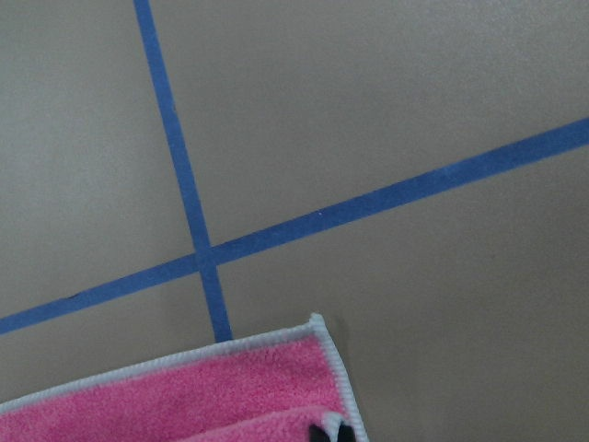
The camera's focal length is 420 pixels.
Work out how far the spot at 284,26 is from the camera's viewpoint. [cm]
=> Roughly 21.4 cm.
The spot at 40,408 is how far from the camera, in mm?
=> It's roughly 255 mm from the lens.
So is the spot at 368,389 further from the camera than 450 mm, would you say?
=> No.
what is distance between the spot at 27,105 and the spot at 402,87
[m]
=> Approximately 0.240 m.
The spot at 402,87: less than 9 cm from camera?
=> No.
